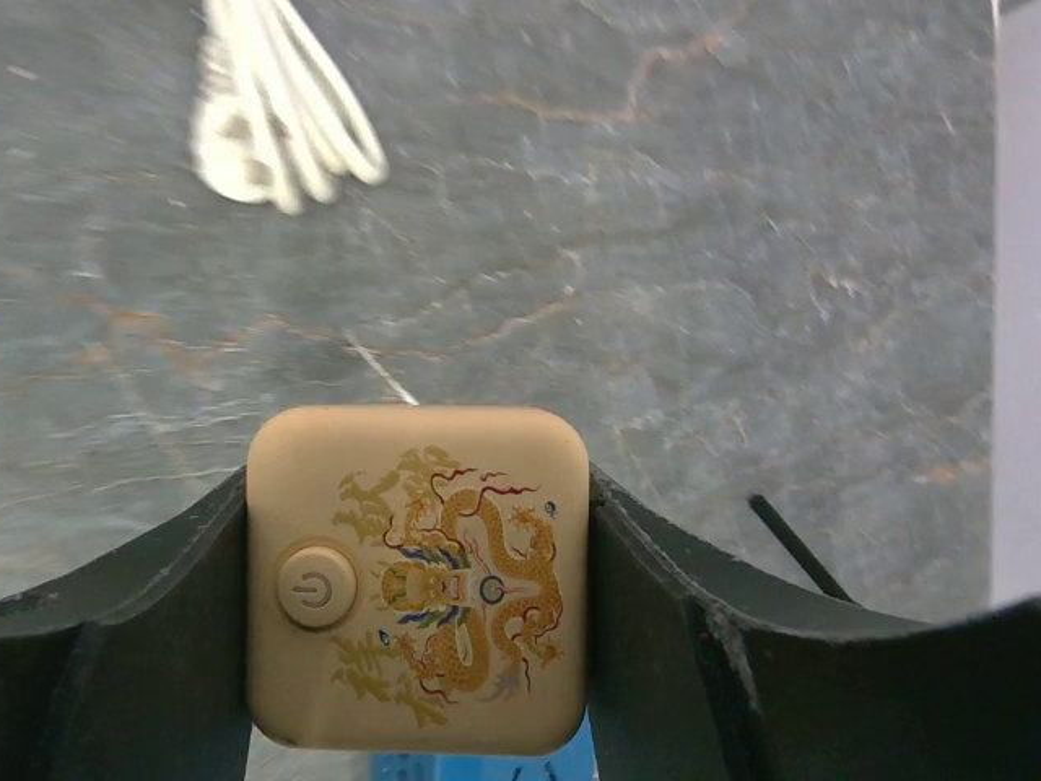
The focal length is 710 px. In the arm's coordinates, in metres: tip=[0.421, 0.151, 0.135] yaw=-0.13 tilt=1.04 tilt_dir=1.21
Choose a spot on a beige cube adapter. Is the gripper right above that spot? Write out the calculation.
Beige cube adapter: pixel (415, 643)
Going straight down, the gripper lands at: (421, 471)
Error right in the image ~ -0.014 m
Error up in the image ~ -0.026 m
Image right, in the arm's axes = (cos(yaw), sin(yaw)) = (cos(-0.13), sin(-0.13)) = (0.992, -0.130)
Image up, in the arm's axes = (-sin(yaw), cos(yaw)) = (0.130, 0.992)
Move = error right * image right + error up * image up = -0.014 * (0.992, -0.130) + (-0.026) * (0.130, 0.992) = (-0.017, -0.024) m
Target = tip + move = (0.421, 0.151) + (-0.017, -0.024) = (0.404, 0.127) m
Distance to move = sqrt((-0.017)**2 + (-0.024)**2) = 0.029 m
Lined up (within 0.02 m)? 0.029 >= 0.02, so no
